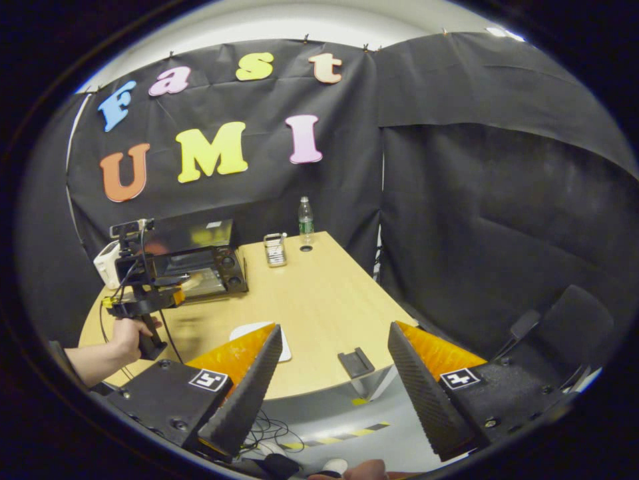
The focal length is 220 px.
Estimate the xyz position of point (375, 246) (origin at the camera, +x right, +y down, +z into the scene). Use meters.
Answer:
(0.388, 0.049, 1.435)

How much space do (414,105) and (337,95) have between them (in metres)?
0.433

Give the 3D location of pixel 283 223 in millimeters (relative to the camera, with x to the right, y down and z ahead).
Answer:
(-195, -105, 1151)

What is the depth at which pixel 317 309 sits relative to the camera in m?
0.589

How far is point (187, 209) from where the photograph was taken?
0.948 m

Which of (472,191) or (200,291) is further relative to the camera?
(472,191)

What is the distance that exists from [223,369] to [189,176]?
1.113 metres

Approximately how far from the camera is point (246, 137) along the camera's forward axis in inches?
36.37

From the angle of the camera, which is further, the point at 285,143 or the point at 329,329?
the point at 285,143

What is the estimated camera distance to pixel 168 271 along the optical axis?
663 millimetres

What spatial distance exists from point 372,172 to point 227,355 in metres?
1.278

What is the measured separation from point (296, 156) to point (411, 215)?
28.12 inches

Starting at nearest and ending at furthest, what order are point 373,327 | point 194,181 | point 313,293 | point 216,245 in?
point 373,327 → point 216,245 → point 313,293 → point 194,181

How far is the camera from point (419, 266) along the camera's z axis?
1.112 meters

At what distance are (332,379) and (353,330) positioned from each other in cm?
16.7

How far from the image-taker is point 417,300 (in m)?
1.172

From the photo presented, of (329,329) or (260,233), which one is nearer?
(329,329)

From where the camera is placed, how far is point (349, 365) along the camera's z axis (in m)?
0.398

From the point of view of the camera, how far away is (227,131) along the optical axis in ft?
2.883

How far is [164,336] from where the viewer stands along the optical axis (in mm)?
460

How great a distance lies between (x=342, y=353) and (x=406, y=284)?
95.8 centimetres

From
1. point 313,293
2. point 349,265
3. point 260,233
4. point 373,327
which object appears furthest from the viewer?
point 260,233

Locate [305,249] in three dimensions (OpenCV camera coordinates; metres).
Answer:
(-0.060, 0.048, 0.927)
